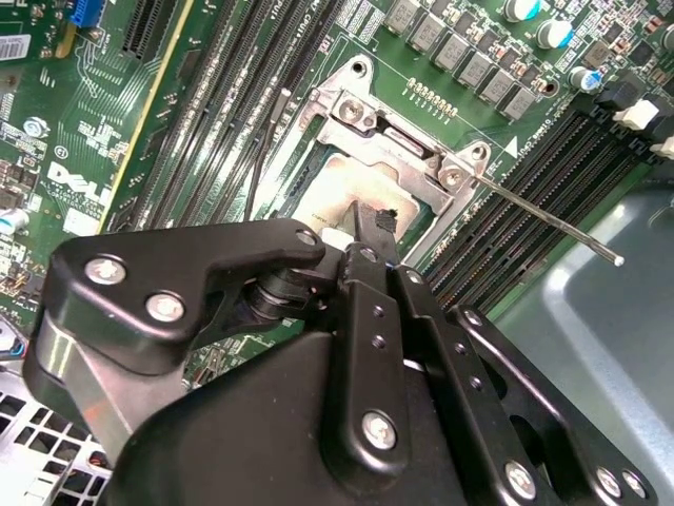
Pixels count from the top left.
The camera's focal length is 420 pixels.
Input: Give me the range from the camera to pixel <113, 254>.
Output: Maybe 73 millimetres.
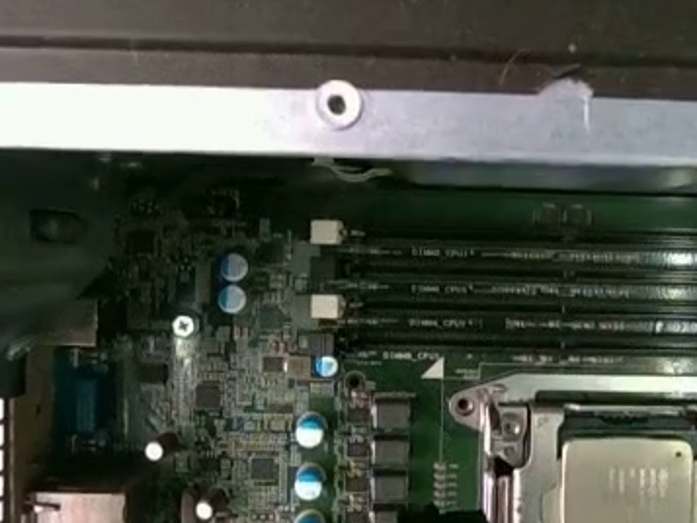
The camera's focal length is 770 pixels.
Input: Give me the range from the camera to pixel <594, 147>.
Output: Maybe 77 millimetres.
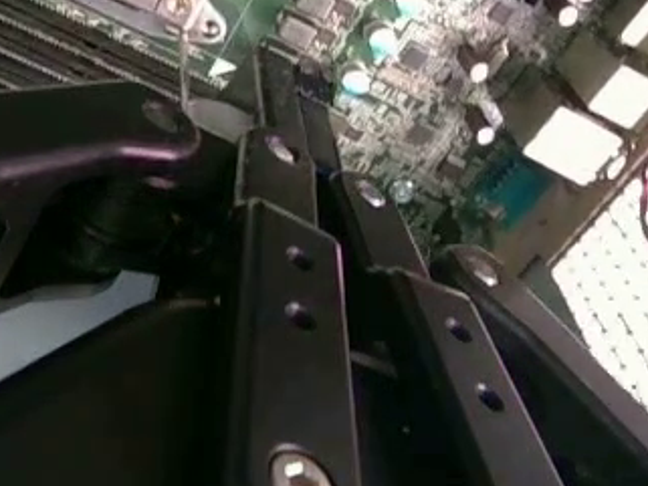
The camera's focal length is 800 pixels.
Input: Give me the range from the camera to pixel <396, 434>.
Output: Maybe 89 millimetres.
